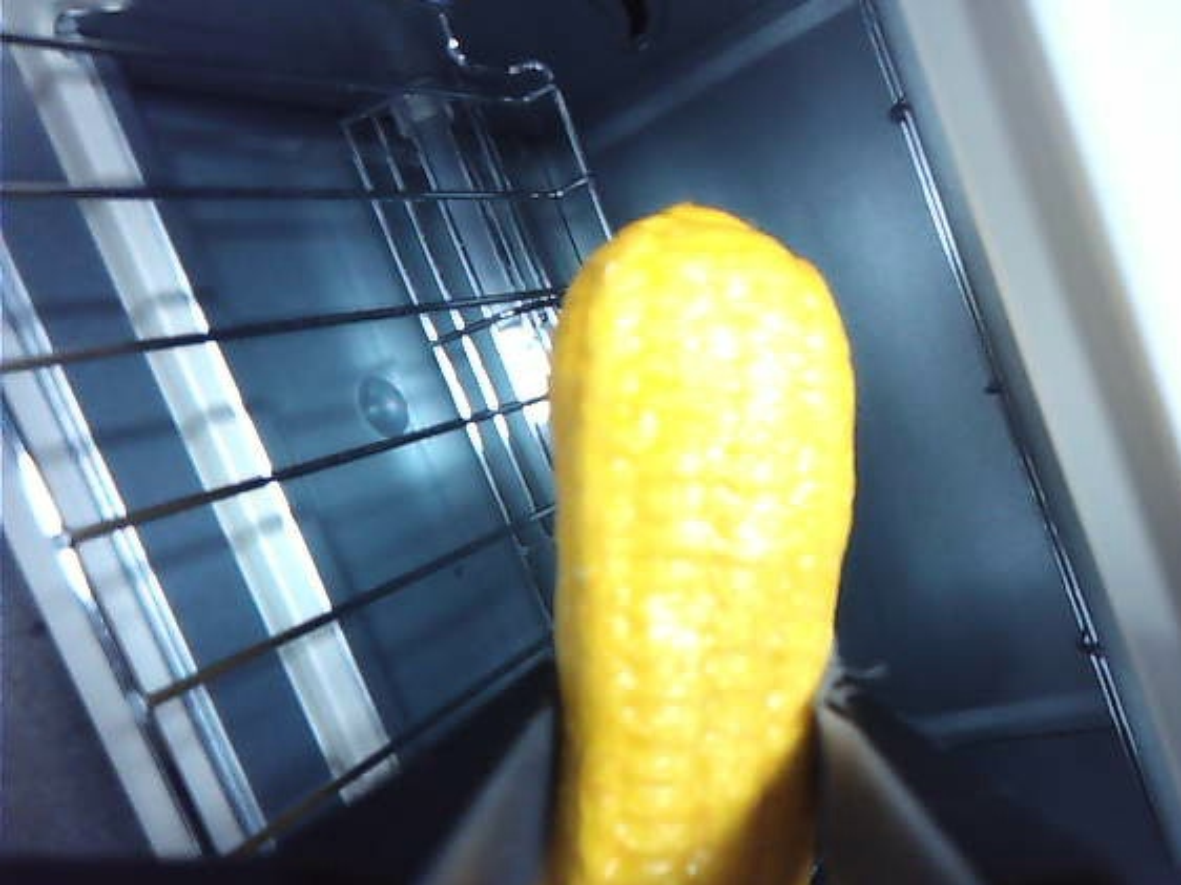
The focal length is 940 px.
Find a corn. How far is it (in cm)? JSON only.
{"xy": [702, 387], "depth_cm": 10.3}
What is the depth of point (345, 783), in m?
0.20
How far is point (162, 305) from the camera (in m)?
0.20
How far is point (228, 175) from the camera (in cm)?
22.9
